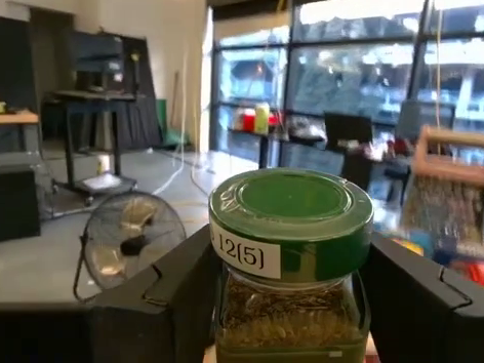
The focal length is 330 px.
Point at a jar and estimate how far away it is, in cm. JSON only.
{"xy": [290, 214], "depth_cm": 8.3}
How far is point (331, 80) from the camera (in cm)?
379.1
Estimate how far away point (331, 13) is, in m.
3.63
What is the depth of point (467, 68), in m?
2.82
